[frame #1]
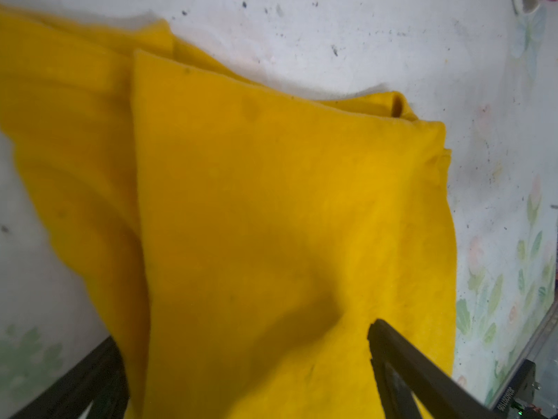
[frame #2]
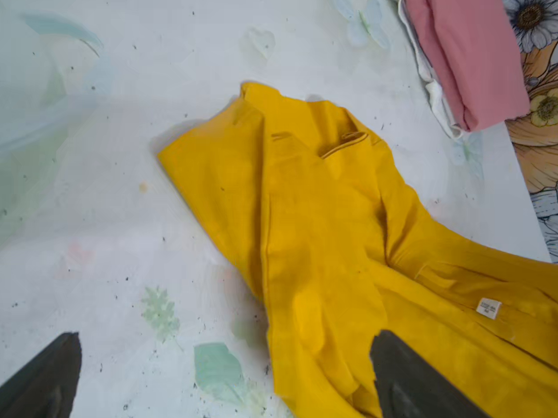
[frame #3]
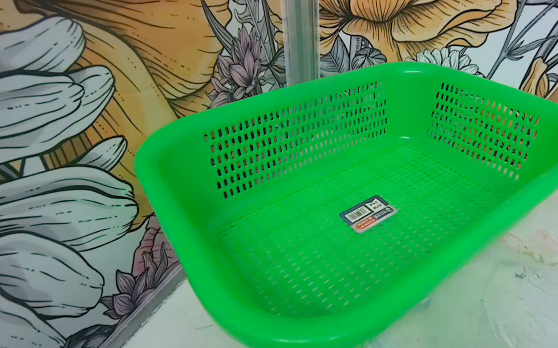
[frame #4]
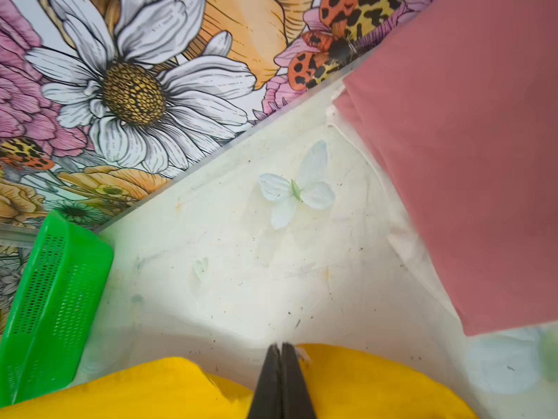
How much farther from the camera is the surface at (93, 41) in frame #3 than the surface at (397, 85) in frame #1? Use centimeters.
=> 10.7 centimetres.
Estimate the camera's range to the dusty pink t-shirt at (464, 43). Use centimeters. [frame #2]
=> 46.2 centimetres.
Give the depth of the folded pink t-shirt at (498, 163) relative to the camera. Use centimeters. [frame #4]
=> 15.1 centimetres.
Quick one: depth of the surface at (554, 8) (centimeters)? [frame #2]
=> 60.6 centimetres.
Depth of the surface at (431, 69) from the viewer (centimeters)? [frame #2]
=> 47.3 centimetres.
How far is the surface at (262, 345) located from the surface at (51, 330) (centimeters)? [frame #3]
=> 21.1 centimetres.
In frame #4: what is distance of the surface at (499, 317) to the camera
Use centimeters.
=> 13.8 centimetres.
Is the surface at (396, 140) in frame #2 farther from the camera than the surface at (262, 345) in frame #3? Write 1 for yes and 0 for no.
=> 1
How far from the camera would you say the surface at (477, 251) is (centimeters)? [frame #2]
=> 35.1 centimetres.
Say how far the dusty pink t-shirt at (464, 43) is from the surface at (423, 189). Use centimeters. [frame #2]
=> 21.7 centimetres.
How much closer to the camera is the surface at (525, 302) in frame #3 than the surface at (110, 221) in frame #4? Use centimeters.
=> 38.8 centimetres.
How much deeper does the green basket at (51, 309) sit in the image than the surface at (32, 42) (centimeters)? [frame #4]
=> 18.1 centimetres.
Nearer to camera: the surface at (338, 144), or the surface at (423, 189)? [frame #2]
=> The surface at (338, 144).
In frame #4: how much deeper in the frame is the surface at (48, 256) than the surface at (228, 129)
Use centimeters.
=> 20.5 centimetres.
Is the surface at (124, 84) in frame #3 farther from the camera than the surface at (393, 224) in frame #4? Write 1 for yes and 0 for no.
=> 1
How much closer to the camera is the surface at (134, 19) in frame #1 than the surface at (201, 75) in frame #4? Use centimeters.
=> 23.7 centimetres.
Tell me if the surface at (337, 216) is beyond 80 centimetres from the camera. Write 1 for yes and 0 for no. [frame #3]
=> 0
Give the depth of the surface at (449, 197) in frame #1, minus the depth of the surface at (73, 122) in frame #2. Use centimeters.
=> 4.3 centimetres.
